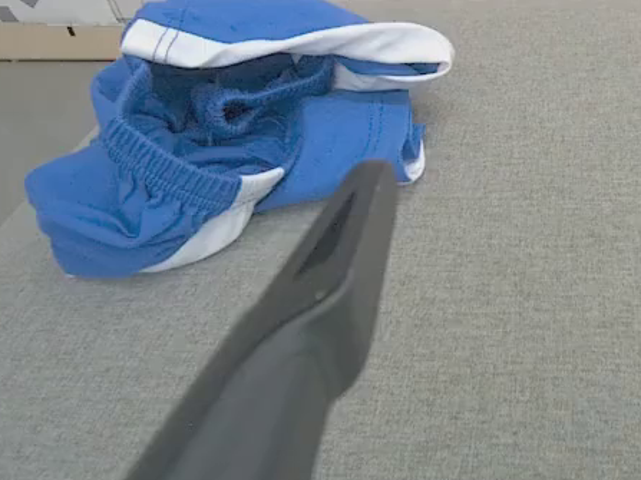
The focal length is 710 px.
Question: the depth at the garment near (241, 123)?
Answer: ~36 cm

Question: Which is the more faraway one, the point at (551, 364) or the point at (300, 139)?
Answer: the point at (300, 139)

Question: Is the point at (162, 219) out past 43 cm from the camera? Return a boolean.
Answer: false

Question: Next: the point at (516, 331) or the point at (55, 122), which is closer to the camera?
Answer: the point at (516, 331)

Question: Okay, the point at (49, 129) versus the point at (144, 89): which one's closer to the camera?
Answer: the point at (144, 89)

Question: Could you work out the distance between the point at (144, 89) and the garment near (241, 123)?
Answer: ~5 cm

